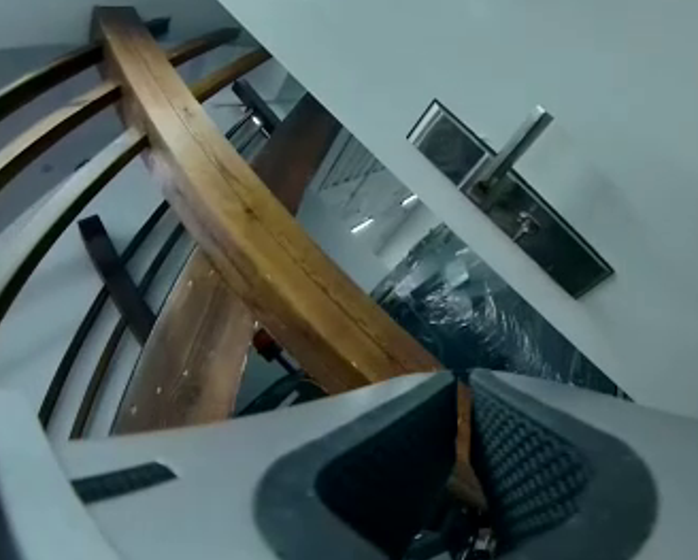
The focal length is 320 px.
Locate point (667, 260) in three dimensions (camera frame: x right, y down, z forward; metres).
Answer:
(0.395, -0.007, 0.278)

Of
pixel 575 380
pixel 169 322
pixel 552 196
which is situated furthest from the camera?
pixel 575 380

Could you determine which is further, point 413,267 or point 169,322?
point 413,267

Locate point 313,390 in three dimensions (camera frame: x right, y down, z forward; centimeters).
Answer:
(-13.3, 39.0, 118.6)

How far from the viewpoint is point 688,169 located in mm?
214

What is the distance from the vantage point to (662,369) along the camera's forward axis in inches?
13.58

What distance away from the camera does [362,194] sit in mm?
3465

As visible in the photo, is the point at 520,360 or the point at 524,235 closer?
the point at 524,235

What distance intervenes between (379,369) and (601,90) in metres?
0.592

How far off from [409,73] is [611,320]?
0.465 meters

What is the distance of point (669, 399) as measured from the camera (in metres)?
0.359

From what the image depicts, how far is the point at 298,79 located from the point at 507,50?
1.152ft

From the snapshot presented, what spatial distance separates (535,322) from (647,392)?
0.760 meters

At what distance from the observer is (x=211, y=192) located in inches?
27.39

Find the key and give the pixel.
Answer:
(475, 539)

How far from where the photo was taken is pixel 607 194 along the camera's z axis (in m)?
0.293

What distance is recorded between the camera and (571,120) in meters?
0.280

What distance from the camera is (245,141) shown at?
3250 millimetres
